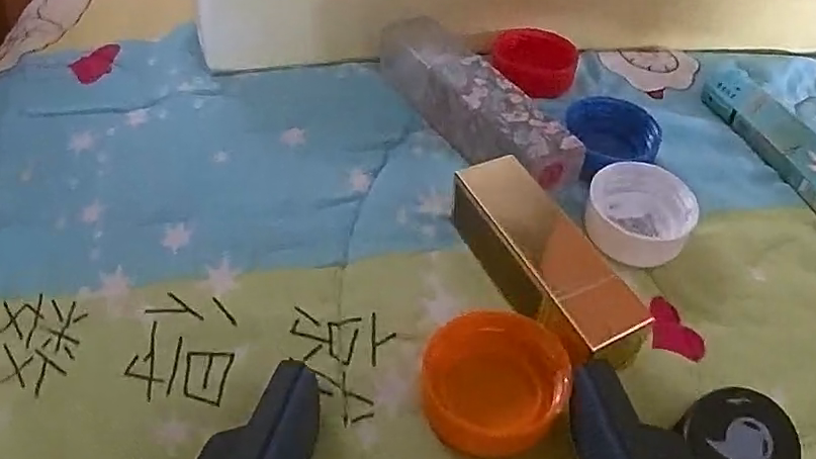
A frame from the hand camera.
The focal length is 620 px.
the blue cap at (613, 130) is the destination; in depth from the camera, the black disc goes farther
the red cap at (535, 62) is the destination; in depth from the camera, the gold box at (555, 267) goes farther
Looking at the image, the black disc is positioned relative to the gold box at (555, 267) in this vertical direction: down.
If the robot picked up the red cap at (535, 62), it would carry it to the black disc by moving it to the right in the frame.
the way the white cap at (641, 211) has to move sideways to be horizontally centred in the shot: left.
